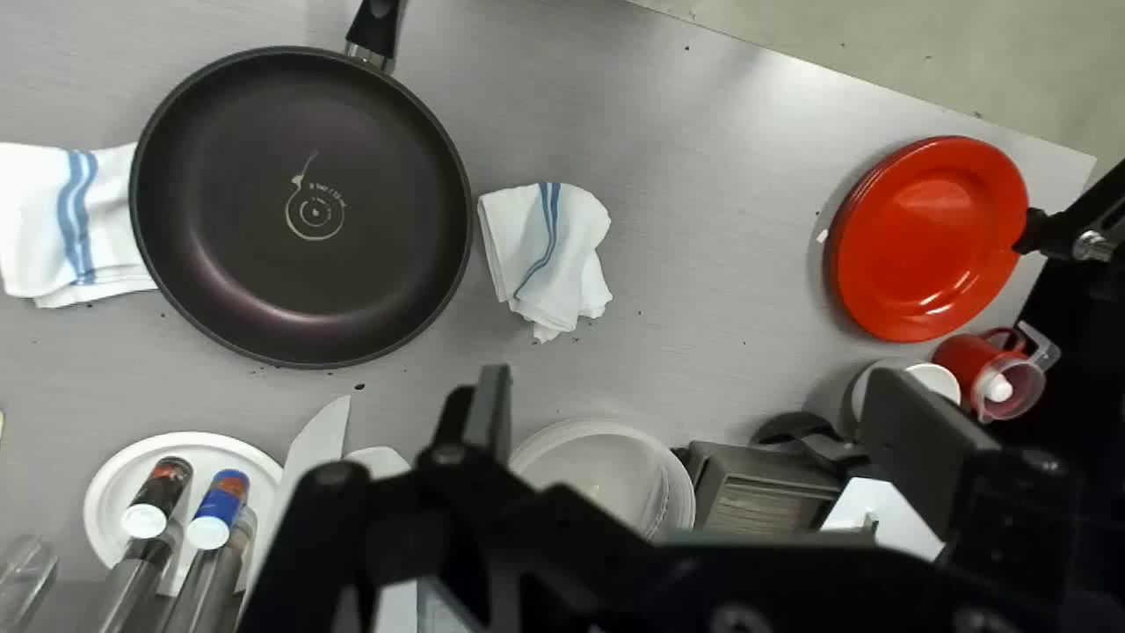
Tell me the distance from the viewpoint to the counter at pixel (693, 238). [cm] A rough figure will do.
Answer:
~75 cm
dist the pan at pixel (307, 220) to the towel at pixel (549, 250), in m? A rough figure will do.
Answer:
~0.25 m
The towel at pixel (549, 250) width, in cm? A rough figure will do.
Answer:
~12 cm
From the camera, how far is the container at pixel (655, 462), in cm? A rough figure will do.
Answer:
~80 cm
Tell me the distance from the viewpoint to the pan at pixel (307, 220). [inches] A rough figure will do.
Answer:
~26 in
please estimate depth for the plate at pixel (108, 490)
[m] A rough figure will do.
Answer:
~0.72 m
